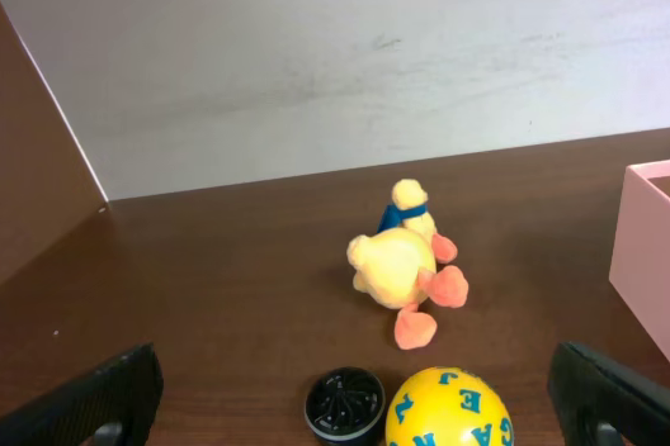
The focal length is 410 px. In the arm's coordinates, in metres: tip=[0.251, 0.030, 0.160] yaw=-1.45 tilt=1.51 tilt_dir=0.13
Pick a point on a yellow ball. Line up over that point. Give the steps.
Yellow ball: at (448, 412)
Spot straight below the gripper: below the picture
Offset right in the picture ≈ 0.026 m
Offset up in the picture ≈ 0.066 m
Picture right, in the arm's axes = (cos(yaw), sin(yaw)) = (cos(-1.45), sin(-1.45)) = (0.121, -0.993)
Picture up, in the arm's axes = (-sin(yaw), cos(yaw)) = (0.993, 0.121)
Move = offset right × picture right + offset up × picture up = 0.026 × (0.121, -0.993) + 0.066 × (0.993, 0.121) = (0.069, -0.018) m
New position = tip + move = (0.251, 0.030) + (0.069, -0.018) = (0.320, 0.012) m
Length of the move = √(0.069² + (-0.018)²) = 0.071 m
Lined up before the move (within 0.02 m)? 0.071 ≥ 0.02, so no
